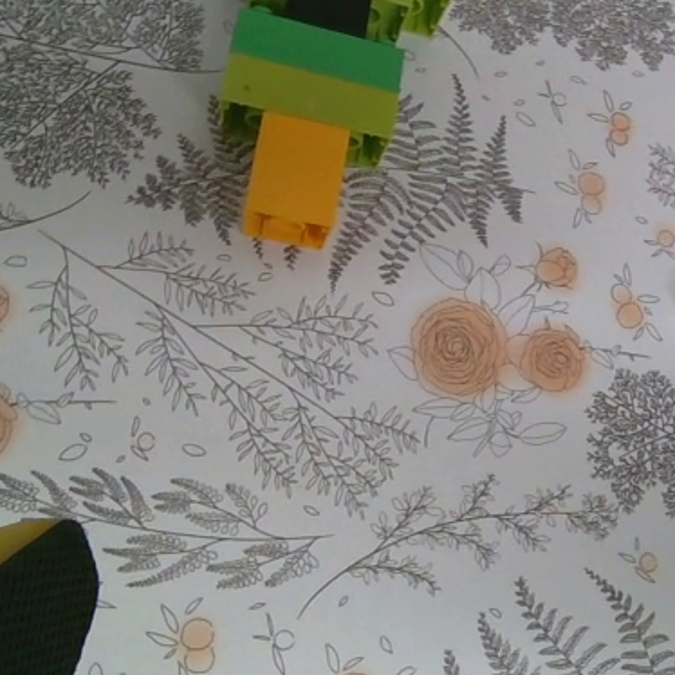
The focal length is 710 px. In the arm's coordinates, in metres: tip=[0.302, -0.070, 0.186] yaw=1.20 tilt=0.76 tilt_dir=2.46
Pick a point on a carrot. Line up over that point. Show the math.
Carrot: at (296, 179)
Going straight down, the gripper lands at: (299, 507)
Error right in the picture ≈ -0.008 m
Error up in the picture ≈ 0.113 m
Picture right, in the arm's axes = (cos(yaw), sin(yaw)) = (cos(1.20), sin(1.20)) = (0.362, 0.932)
Picture up, in the arm's axes = (-sin(yaw), cos(yaw)) = (-0.932, 0.362)
Move = error right × picture right + error up × picture up = -0.008 × (0.362, 0.932) + 0.113 × (-0.932, 0.362) = (-0.108, 0.033) m
New position = tip + move = (0.302, -0.070) + (-0.108, 0.033) = (0.194, -0.037) m
Length of the move = √((-0.108)² + 0.033²) = 0.113 m
Lined up before moving (within 0.02 m)? 0.113 ≥ 0.02, so no
